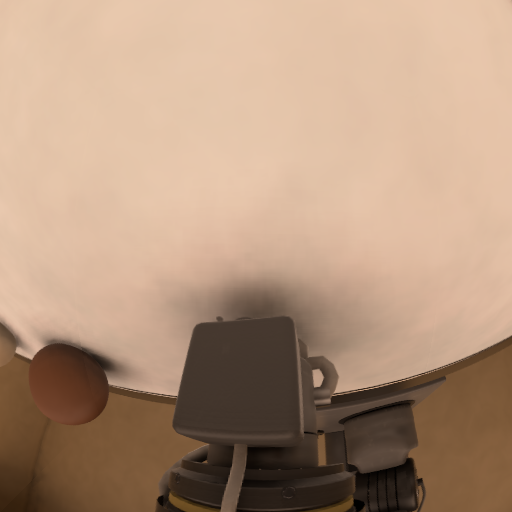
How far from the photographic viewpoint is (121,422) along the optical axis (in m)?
1.789

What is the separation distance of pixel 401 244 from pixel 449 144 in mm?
38

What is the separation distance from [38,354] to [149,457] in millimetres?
2431

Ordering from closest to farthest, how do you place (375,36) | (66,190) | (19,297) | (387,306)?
(375,36) < (66,190) < (387,306) < (19,297)

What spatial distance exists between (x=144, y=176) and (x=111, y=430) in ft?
9.796

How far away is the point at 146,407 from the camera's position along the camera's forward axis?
193.7 centimetres

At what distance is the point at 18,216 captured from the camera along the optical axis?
2.68 inches

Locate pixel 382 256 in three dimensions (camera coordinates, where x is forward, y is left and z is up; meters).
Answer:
(0.074, -0.045, 0.000)

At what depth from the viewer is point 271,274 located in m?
0.082

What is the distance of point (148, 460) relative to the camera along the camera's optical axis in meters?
1.451

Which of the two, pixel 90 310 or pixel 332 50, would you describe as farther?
pixel 90 310

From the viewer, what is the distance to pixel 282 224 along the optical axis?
69 mm

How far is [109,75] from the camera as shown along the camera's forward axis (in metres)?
0.040

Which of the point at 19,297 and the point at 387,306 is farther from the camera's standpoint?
the point at 19,297

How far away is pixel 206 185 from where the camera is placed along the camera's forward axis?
0.203ft

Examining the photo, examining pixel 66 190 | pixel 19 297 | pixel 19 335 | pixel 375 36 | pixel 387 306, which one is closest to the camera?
pixel 375 36

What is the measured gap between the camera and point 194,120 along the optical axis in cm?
5.0

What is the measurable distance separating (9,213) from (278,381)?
0.138 m

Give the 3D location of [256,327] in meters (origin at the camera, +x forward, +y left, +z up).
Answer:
(0.063, 0.000, -0.020)

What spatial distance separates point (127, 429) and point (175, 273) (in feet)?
9.190

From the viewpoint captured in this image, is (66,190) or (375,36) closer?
(375,36)

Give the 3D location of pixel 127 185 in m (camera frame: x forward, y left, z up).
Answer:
(0.062, 0.039, 0.022)

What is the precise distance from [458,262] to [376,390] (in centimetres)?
18.9
